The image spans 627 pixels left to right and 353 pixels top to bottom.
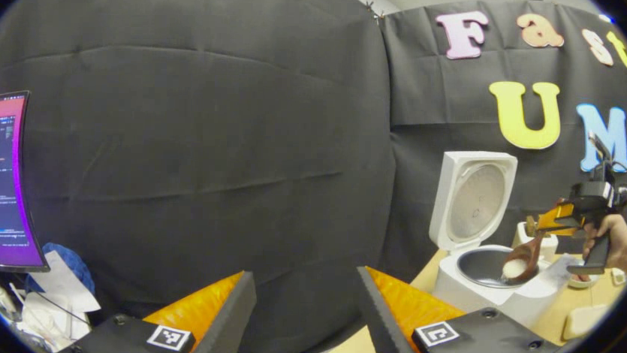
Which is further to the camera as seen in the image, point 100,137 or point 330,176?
point 330,176

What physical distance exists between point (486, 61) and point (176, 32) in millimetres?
1257

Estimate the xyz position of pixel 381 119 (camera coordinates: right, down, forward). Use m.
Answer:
(0.342, -0.319, 1.139)

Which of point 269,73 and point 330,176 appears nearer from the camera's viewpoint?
point 269,73

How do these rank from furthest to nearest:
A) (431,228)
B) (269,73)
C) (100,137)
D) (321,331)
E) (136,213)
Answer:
(321,331) → (269,73) → (431,228) → (136,213) → (100,137)

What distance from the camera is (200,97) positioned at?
513 mm

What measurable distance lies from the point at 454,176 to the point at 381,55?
3.615ft

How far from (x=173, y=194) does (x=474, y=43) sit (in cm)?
144.4

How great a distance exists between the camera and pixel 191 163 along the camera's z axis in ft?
1.71

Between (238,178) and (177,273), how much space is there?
13.56 inches

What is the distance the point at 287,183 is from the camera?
0.77 meters

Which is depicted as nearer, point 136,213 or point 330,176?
point 136,213

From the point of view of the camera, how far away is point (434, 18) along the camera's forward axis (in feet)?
3.15

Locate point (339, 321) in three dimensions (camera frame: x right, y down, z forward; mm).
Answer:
(143, 847, 1026)

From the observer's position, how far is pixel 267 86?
66.9cm

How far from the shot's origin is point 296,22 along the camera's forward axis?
2.450 feet

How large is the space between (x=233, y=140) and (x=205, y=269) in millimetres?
409

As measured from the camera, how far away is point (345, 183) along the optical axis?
97.9 centimetres

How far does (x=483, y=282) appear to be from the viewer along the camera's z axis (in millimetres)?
490

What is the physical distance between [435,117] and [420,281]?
841mm

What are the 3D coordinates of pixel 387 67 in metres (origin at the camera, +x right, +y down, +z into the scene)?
(0.444, -0.717, 1.222)

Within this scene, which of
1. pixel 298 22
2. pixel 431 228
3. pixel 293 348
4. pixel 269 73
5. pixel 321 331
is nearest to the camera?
pixel 431 228

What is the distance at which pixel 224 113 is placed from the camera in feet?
1.87
